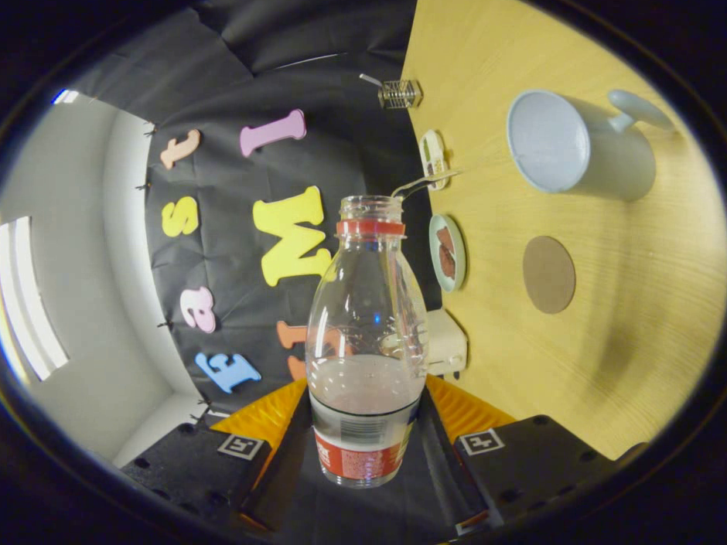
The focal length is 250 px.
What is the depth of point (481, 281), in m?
0.473
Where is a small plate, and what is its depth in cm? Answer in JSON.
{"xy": [451, 283], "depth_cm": 59.3}
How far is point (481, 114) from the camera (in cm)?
29.9
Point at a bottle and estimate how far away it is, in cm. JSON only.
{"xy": [369, 337], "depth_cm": 9.9}
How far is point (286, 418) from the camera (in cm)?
9.3
